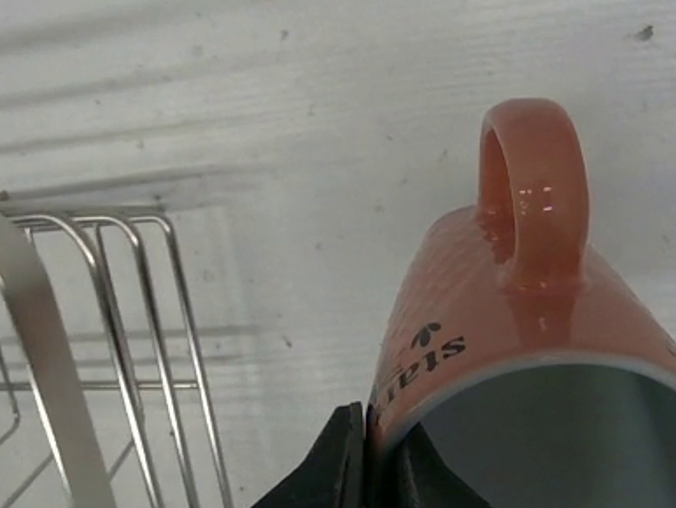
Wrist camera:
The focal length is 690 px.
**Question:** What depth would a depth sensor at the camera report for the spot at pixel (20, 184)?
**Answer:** 282 mm

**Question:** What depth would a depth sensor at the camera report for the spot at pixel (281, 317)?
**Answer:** 263 mm

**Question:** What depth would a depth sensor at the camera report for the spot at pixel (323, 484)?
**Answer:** 94 mm

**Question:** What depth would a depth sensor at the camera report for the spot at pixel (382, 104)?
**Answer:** 231 mm

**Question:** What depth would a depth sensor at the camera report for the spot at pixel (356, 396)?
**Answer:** 261 mm

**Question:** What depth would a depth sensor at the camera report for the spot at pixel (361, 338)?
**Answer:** 254 mm

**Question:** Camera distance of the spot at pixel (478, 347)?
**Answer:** 107 mm

